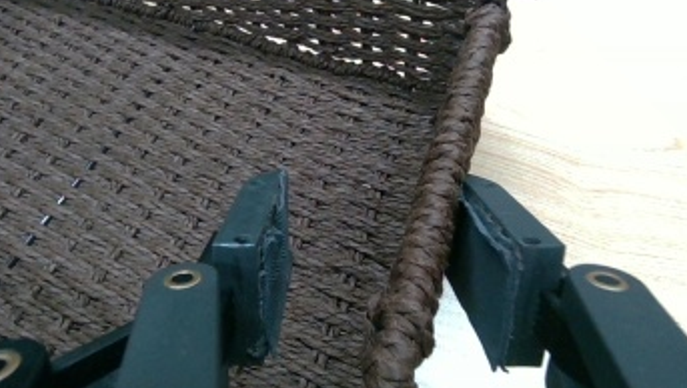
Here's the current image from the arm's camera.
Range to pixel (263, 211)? about 8.3 cm
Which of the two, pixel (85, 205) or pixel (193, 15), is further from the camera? pixel (193, 15)
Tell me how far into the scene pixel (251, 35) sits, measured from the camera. about 25.3 cm
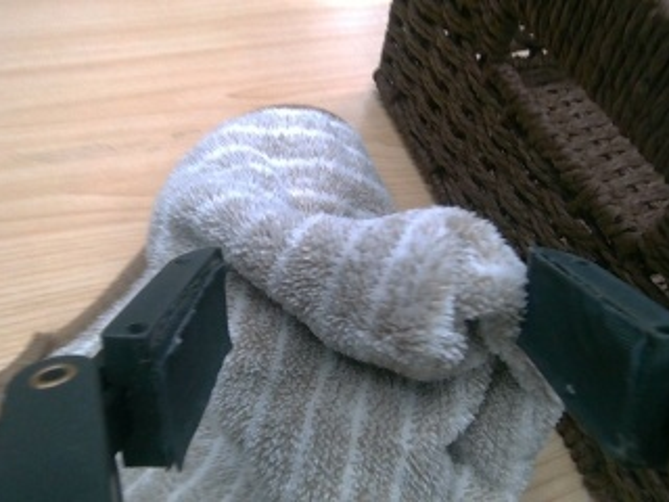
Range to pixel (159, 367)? about 6.5 cm
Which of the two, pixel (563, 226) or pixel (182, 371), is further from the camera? pixel (563, 226)
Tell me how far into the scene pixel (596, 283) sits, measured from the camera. about 7.9 cm
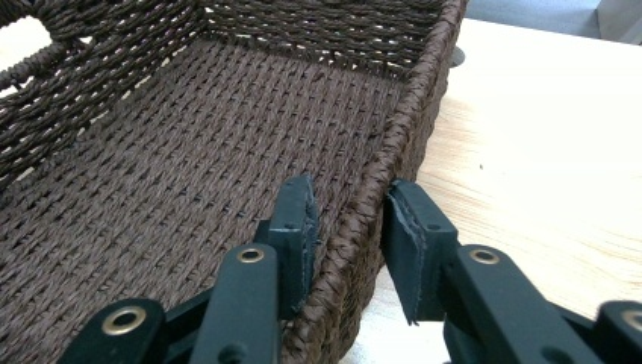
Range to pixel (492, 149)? about 25.8 cm
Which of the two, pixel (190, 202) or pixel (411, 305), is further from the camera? pixel (190, 202)
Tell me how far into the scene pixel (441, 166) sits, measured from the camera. about 24.9 cm
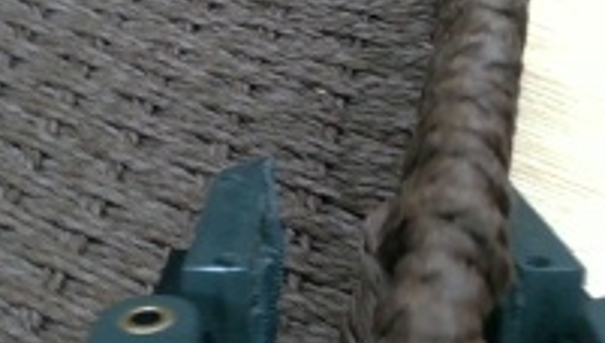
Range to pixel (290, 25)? about 20.5 cm
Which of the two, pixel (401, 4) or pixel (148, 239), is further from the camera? pixel (401, 4)
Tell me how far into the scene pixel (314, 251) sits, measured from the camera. about 17.2 cm
